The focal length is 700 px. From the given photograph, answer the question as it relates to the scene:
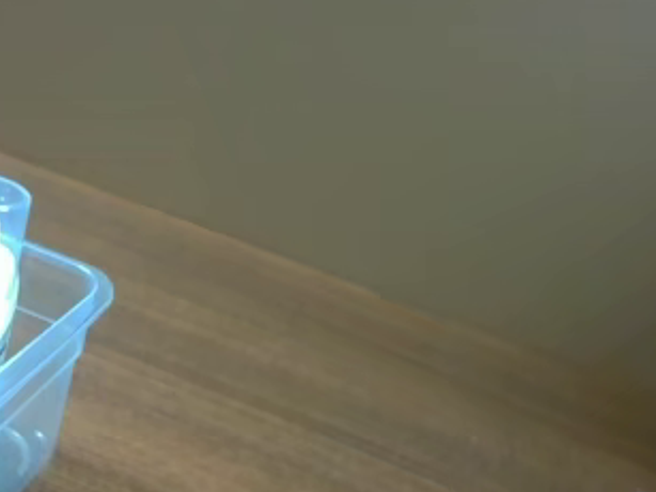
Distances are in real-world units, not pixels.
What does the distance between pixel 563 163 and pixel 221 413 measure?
0.344 m

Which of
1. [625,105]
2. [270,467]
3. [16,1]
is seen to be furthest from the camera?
[16,1]

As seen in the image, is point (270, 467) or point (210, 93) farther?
point (210, 93)

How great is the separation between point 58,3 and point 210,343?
1.086ft

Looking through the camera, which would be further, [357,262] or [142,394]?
[357,262]

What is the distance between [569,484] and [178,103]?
43.0 cm

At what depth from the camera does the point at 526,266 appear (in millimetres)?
607

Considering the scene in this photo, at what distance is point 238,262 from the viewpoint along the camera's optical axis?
23.67 inches

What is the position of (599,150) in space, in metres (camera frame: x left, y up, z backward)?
(-0.216, 0.076, -0.564)

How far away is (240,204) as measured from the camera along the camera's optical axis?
0.628m

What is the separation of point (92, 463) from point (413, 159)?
1.183ft

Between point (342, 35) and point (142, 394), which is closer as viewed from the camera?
point (142, 394)

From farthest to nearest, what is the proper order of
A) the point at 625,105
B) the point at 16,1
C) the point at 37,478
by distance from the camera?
the point at 16,1, the point at 625,105, the point at 37,478

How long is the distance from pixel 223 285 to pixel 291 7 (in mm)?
229

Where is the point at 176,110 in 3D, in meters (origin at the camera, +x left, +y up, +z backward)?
(0.133, 0.118, -0.606)

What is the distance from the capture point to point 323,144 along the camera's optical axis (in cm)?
59.6

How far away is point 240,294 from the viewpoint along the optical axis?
1.803 feet

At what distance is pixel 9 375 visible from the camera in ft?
0.802

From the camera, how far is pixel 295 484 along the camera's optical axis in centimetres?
37.7

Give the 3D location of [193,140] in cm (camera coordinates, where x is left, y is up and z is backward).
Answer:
(12.0, 9.3, -61.4)

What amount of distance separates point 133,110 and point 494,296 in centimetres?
36.0

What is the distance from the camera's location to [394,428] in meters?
0.453

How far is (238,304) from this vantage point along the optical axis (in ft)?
1.756
